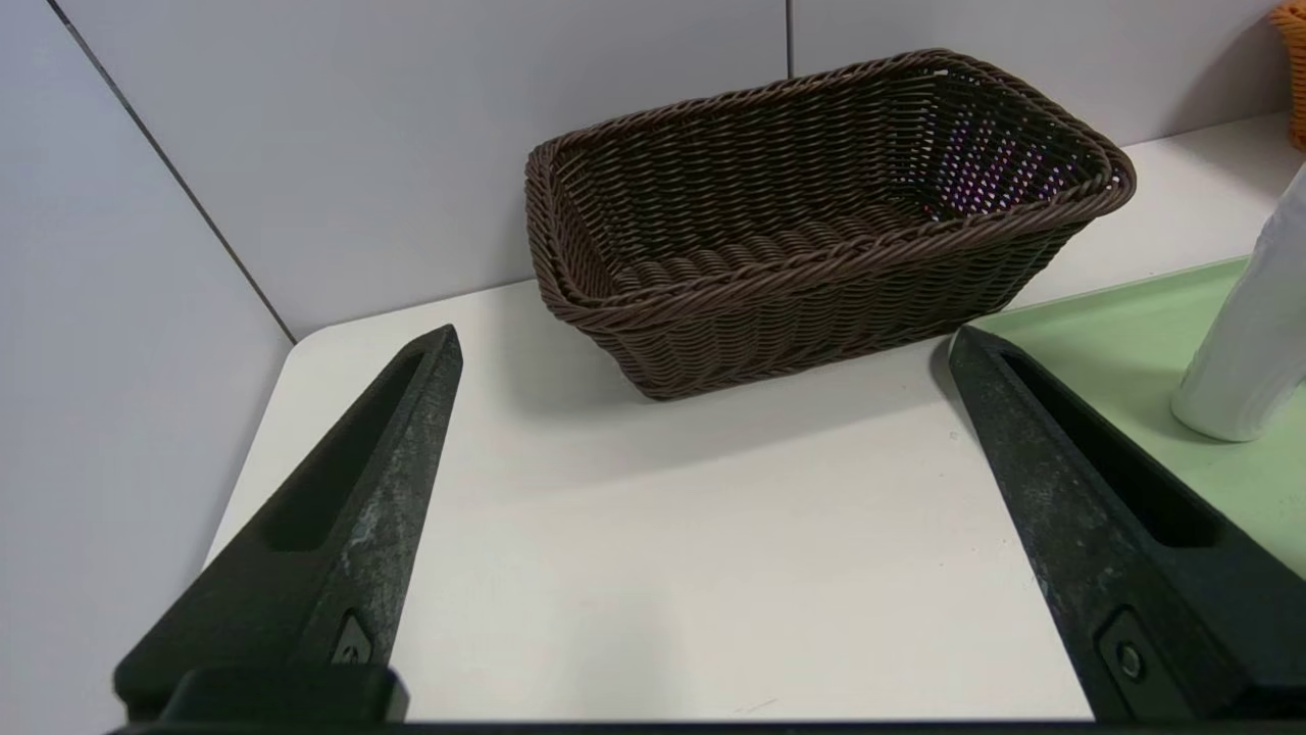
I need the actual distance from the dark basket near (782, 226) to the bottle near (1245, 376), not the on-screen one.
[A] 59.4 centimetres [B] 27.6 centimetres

[B]

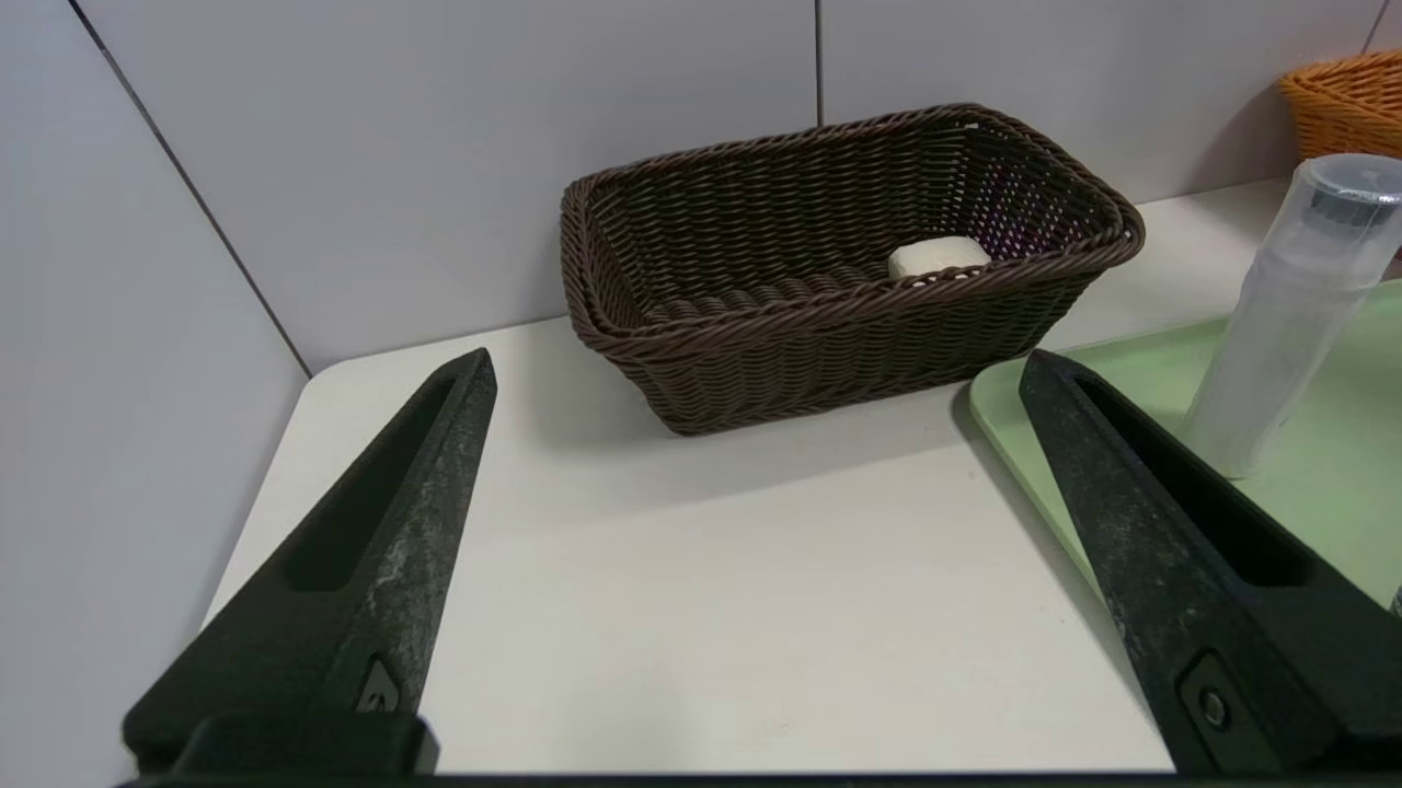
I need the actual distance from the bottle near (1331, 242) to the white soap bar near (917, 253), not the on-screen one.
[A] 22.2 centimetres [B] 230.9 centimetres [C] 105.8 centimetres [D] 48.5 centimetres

[A]

